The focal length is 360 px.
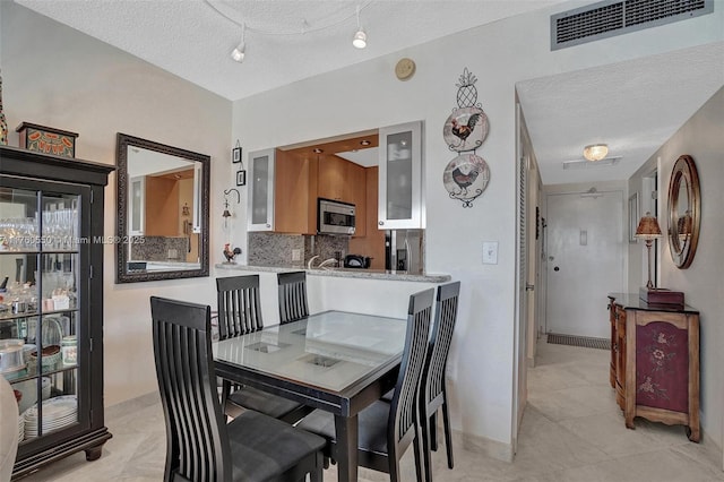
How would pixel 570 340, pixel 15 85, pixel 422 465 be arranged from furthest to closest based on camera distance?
pixel 570 340, pixel 15 85, pixel 422 465

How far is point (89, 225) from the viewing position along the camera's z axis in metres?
2.07

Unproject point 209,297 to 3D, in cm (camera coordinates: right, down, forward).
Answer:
(-142, 52, 333)

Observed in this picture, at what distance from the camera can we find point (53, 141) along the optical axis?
218 centimetres

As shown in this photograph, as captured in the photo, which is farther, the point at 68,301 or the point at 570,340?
the point at 570,340

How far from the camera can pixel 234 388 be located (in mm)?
2312

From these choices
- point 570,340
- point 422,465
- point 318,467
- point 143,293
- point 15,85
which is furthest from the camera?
point 570,340

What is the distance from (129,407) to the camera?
106 inches

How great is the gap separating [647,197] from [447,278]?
10.2 feet

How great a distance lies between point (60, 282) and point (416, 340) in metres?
2.04

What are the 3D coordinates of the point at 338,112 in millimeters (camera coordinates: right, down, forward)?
(-187, -1037, 2885)

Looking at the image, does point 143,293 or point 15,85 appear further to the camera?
point 143,293

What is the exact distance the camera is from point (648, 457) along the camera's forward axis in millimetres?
2193

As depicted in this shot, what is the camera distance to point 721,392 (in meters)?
2.15

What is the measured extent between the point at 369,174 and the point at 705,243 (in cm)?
357

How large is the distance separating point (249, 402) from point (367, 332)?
74 cm

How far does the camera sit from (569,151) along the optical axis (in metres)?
3.48

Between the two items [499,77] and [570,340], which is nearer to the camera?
[499,77]

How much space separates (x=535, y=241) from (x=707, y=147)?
1.50 metres

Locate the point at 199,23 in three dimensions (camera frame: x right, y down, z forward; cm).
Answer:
(-104, -139, 228)

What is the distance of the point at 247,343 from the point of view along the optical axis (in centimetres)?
190

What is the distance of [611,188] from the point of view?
4809 millimetres

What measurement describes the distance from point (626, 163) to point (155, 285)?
485 centimetres
